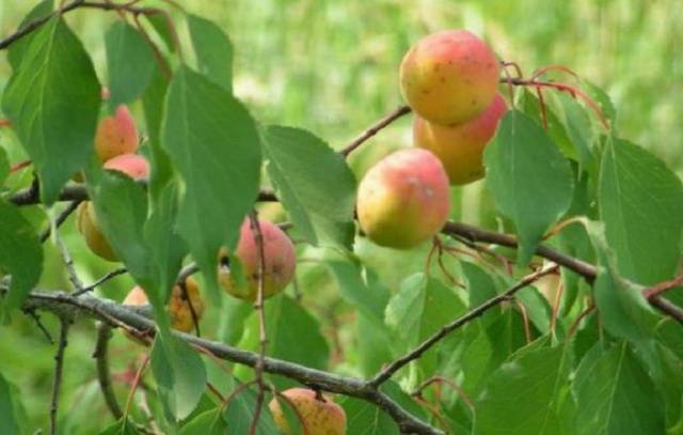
### I need the length of the thin twig at pixel (x=456, y=325). Roughly is fine.
The longest side of the thin twig at pixel (x=456, y=325) is approximately 0.1 m.

### Work out how long the green leaf at pixel (x=211, y=165) is. Roughly is fine.
The estimated length of the green leaf at pixel (x=211, y=165) is 0.1 m.

### Is the ripe apricot at pixel (x=449, y=77)'s width under 0.06 m?
yes

